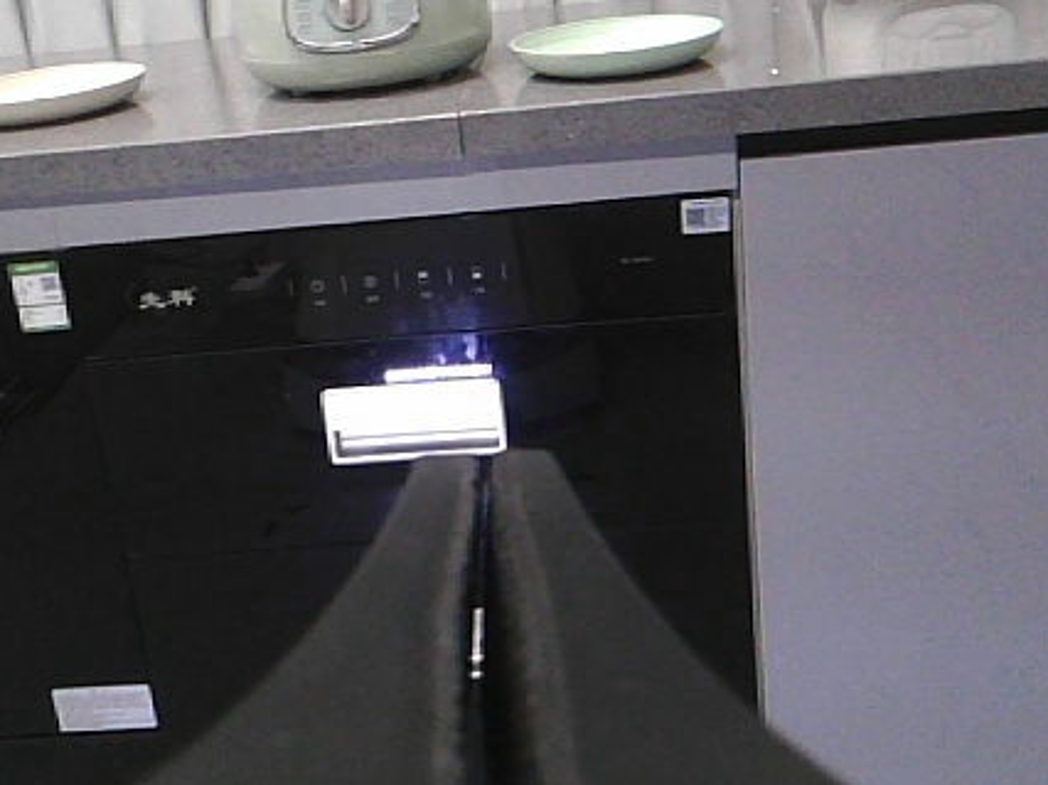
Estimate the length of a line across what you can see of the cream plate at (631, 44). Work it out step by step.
Real span ≈ 18.6 cm
Edge pixels: (518, 55), (717, 37)
Span in pixels = √((717 − 518)² + (55 − 37)²) = 200 px
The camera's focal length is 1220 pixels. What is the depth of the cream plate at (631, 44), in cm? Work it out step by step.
Depth = focal length × real span ÷ span in pixels = 1220 × 18.6 ÷ 200 = 113.5 cm
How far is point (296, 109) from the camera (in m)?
1.134
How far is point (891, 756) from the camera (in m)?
1.236
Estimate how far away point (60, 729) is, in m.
1.248
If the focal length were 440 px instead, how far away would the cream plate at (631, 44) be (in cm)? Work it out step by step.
Depth = focal length × real span ÷ span in pixels = 440 × 18.6 ÷ 200 = 40.9 cm
